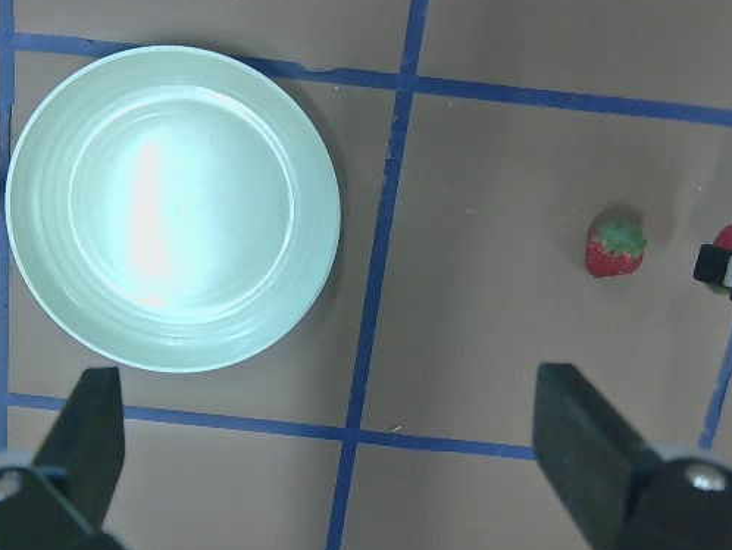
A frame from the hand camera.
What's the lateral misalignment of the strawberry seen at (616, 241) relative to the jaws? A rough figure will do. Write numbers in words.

eighteen centimetres to the right

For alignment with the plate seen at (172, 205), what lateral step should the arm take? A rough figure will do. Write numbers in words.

eight centimetres to the left

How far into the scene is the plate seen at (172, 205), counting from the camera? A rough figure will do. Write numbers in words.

forty-two centimetres

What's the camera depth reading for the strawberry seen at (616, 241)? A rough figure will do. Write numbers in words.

forty centimetres

